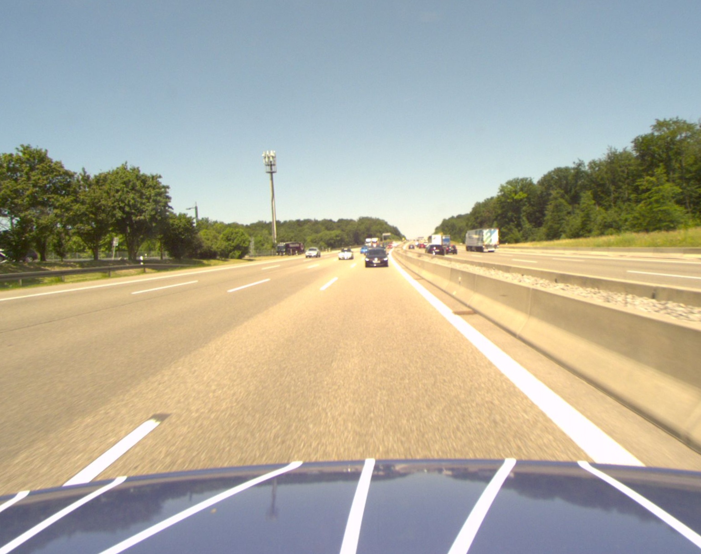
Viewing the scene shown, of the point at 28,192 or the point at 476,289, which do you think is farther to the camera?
the point at 28,192

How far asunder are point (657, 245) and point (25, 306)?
161ft

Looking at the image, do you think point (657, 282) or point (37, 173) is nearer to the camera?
point (657, 282)

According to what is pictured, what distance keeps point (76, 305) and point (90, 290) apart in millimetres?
6006

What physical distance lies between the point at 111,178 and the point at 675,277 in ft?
148

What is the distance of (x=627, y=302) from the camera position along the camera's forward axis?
692cm

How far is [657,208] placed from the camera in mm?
66233

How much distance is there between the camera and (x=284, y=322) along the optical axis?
31.5ft

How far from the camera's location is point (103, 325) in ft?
32.8

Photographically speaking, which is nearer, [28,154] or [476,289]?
[476,289]

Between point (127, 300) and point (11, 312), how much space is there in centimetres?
312

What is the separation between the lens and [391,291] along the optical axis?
1538cm

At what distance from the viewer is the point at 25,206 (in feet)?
110

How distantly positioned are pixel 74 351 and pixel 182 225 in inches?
1761

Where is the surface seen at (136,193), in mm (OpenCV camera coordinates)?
(-21069, -8335, 41786)

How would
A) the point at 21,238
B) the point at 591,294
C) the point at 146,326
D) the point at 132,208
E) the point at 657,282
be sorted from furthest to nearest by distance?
the point at 132,208, the point at 21,238, the point at 657,282, the point at 146,326, the point at 591,294

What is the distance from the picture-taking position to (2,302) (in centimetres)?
1536

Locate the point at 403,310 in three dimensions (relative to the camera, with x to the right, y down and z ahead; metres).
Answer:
(1.39, 0.85, 10.72)

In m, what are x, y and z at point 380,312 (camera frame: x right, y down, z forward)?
(0.81, 0.87, 10.65)

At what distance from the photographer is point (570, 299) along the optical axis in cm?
767

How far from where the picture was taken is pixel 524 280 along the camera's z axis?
38.5 ft

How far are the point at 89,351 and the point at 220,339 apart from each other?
214cm

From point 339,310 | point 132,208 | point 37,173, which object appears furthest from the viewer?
point 132,208
